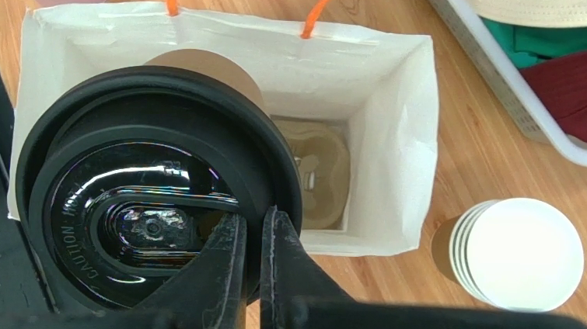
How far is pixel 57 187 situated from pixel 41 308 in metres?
0.424

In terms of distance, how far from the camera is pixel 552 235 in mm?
402

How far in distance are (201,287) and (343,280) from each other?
1.457 feet

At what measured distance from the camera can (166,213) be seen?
0.469ft

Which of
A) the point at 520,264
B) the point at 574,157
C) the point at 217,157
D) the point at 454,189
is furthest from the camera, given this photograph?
the point at 454,189

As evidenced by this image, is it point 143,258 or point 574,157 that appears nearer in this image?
point 143,258

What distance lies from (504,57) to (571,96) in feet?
0.199

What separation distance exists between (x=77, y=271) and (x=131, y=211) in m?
0.027

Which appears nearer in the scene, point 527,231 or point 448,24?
point 527,231

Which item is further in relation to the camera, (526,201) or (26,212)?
(526,201)

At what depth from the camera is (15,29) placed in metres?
0.525

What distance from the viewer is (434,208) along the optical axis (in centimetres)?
53.0

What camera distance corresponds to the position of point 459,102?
0.547 metres

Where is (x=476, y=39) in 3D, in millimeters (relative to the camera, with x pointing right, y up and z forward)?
(158, 109, 448)

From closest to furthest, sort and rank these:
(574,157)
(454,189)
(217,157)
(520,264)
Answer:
(217,157), (520,264), (574,157), (454,189)

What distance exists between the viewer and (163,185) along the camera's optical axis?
0.138 metres

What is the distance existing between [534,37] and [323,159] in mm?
205

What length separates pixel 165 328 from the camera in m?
0.039

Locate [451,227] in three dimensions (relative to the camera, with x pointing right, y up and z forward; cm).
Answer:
(13.8, -5.6, 45.4)

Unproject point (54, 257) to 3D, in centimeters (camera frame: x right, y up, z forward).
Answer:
(-7.1, -2.8, 14.3)

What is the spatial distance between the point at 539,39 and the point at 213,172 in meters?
0.390

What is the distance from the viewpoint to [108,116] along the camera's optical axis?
0.132 metres

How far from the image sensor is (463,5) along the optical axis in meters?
0.448
